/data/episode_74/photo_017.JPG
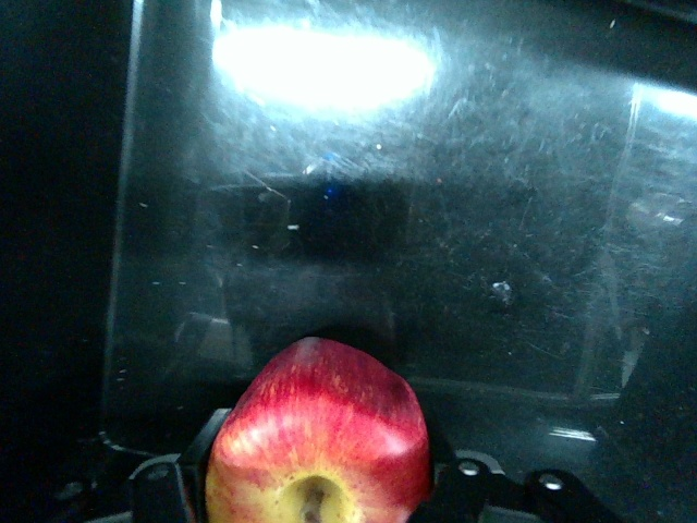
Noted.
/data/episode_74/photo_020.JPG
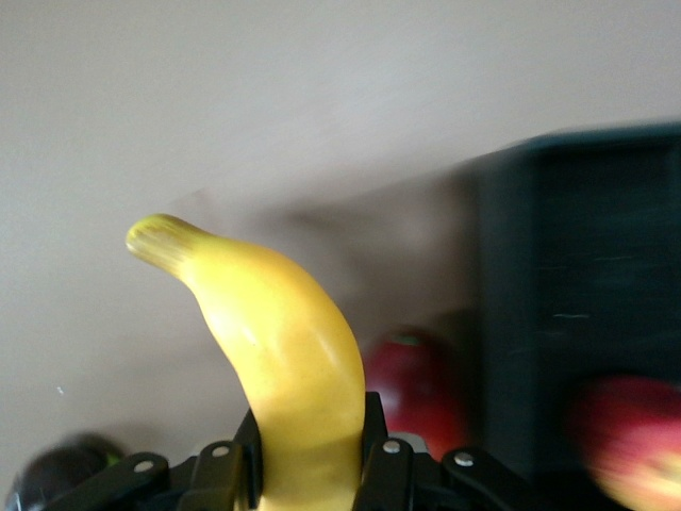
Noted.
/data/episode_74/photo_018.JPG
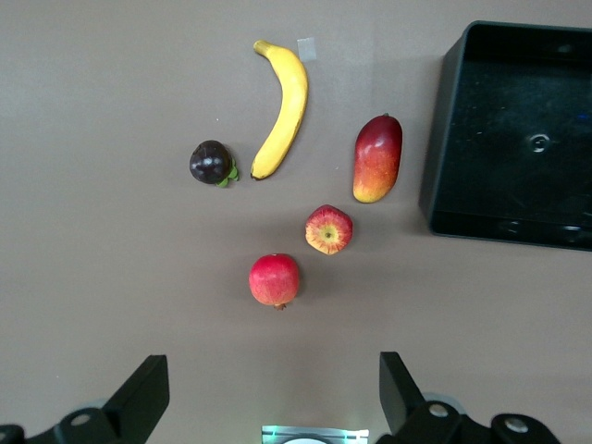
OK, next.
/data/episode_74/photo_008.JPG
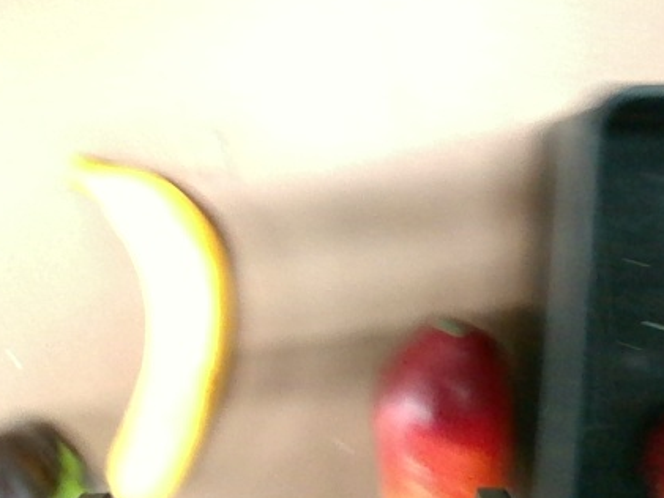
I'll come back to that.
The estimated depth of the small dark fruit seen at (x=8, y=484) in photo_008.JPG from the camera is 12.1 in.
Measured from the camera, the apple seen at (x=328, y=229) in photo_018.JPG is 20.0 in away.
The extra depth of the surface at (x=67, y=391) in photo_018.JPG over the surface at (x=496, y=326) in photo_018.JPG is 4.2 in.
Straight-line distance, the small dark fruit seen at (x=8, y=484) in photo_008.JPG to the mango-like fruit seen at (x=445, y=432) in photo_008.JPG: 8.8 in.
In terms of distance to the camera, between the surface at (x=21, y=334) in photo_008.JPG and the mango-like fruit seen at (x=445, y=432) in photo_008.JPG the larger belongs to the surface at (x=21, y=334) in photo_008.JPG.
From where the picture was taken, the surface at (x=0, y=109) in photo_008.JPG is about 12.4 in away.
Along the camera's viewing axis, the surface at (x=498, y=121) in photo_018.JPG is 19.8 in out.
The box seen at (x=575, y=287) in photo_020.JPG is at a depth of 9.9 in.
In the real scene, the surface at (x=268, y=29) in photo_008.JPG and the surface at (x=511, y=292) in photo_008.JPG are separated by 6.9 in, point to point.
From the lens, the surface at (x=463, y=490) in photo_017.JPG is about 4.0 in away.
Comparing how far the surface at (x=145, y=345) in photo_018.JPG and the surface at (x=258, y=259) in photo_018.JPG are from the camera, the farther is the surface at (x=145, y=345) in photo_018.JPG.
